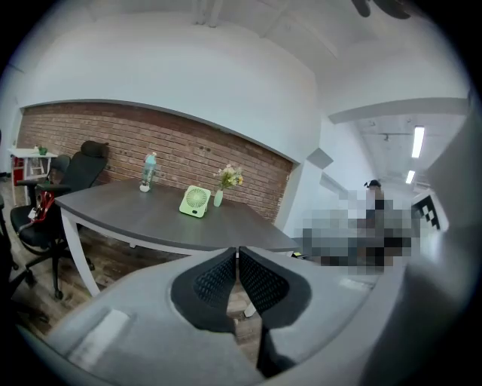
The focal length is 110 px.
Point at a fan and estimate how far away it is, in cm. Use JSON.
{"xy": [194, 203], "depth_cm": 58.7}
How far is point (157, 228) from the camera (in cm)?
35.6
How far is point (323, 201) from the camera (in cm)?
185.5
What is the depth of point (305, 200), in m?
1.378
